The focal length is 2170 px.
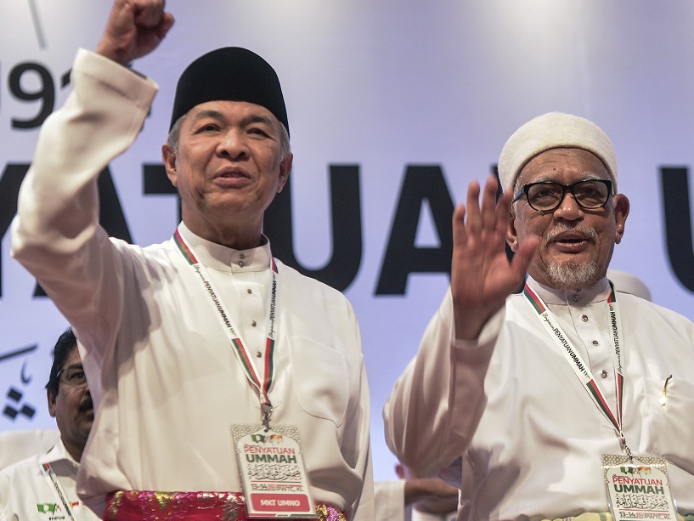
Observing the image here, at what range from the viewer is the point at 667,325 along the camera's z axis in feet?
21.1

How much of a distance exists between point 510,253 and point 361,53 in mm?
1773

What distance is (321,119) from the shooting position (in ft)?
32.7

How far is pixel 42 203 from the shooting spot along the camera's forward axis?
4.42m

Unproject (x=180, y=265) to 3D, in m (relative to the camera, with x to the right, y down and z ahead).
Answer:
(-0.44, 0.01, 5.67)

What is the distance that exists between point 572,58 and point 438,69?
27.1 inches

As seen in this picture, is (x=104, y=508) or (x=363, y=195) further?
(x=363, y=195)

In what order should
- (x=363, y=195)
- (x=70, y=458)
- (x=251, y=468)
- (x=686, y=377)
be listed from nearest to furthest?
(x=251, y=468) → (x=686, y=377) → (x=70, y=458) → (x=363, y=195)

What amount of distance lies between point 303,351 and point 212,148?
0.58 metres

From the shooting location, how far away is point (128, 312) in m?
5.20

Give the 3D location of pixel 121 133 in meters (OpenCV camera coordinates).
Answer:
(-0.48, -0.27, 4.65)

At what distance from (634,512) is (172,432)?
3.90 feet

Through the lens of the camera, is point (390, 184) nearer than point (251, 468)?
No

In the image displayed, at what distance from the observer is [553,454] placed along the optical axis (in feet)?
18.6

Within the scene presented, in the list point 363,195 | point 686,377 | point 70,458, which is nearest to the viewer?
point 686,377

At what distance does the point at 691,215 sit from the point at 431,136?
1312 millimetres

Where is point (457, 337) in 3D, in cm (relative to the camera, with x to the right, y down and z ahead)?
(26, 18, 505)

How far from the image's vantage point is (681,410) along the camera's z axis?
19.2 feet

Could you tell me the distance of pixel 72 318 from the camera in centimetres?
487

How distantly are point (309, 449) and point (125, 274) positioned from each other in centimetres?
61

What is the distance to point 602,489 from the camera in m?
5.50

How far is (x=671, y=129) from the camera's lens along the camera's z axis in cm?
1043

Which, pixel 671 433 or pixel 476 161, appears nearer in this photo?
pixel 671 433
